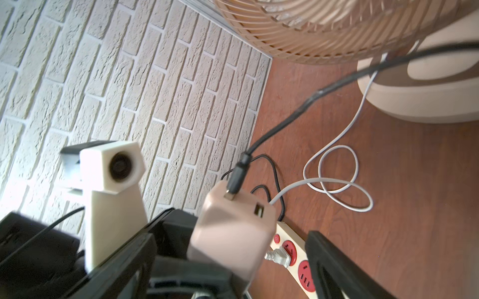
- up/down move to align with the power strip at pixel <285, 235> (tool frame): 0.19 metres down
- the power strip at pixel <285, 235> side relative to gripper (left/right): right
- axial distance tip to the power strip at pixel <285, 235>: 0.15 metres
